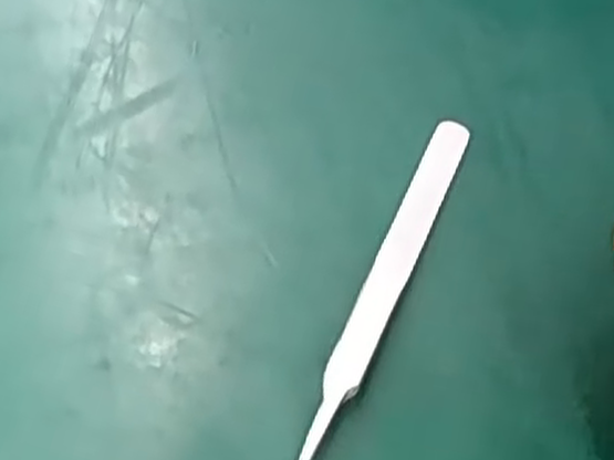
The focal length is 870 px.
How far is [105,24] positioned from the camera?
0.258m

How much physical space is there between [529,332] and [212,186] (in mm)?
91

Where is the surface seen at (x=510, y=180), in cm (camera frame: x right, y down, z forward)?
(5.6, -1.4, 25.1)

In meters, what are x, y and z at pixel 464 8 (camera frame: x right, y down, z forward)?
(0.049, -0.070, 0.278)

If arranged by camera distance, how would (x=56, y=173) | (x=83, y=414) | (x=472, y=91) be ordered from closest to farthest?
(x=83, y=414), (x=56, y=173), (x=472, y=91)

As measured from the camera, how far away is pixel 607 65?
272 millimetres

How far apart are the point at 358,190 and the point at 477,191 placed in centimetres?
3.2

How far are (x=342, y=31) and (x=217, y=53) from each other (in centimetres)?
4.1

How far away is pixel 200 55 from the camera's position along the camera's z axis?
256mm

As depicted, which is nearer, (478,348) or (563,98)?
(478,348)

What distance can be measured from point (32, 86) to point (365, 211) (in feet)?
0.338

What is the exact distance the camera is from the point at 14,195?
0.231m

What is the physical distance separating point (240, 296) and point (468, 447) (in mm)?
66

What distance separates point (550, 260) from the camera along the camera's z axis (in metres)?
0.243

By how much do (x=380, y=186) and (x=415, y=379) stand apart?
5.5cm

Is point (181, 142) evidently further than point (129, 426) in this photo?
Yes

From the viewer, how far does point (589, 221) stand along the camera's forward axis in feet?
0.815

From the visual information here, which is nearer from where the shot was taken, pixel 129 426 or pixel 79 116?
pixel 129 426

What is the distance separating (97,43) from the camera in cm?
25.4

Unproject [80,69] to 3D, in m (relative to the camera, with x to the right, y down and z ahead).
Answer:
(-0.067, -0.048, 0.250)

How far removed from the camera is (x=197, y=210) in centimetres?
23.8

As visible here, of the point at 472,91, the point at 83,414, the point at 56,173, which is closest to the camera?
the point at 83,414

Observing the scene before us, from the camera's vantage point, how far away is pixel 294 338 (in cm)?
22.9
